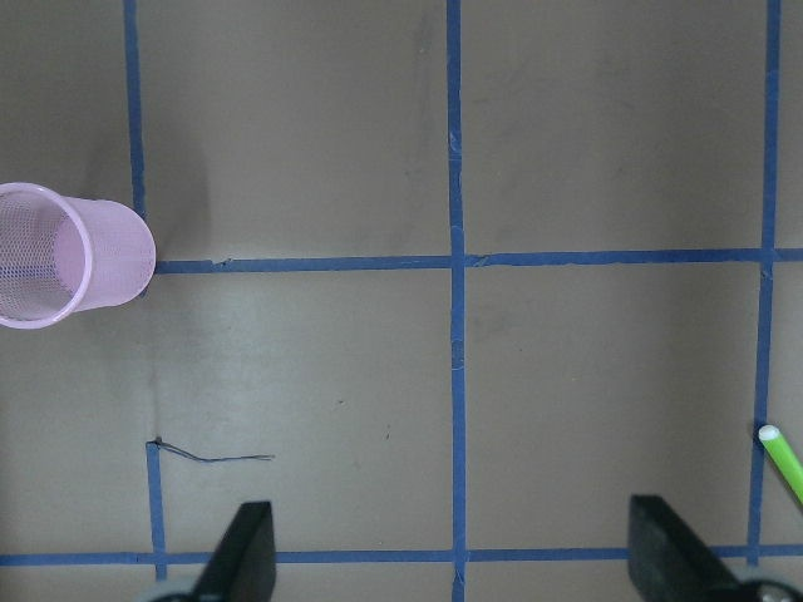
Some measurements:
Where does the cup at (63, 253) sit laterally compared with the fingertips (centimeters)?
left 27.7
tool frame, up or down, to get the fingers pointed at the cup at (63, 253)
up
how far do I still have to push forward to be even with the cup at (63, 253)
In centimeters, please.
30.0
